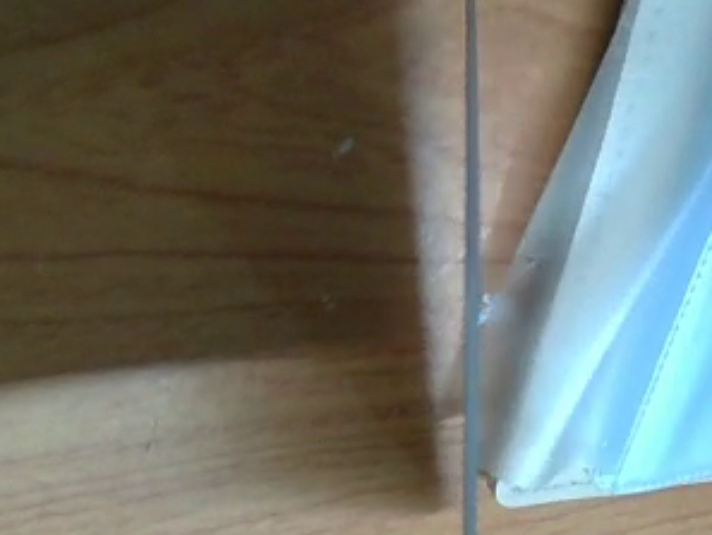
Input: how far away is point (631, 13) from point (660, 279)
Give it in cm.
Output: ~4.0cm
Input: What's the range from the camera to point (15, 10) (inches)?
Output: ~3.5in
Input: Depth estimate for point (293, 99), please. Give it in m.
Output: ~0.103m
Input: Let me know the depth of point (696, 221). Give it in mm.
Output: ~130mm
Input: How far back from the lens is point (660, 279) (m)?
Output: ~0.132m
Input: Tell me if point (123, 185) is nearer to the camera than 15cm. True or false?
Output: true
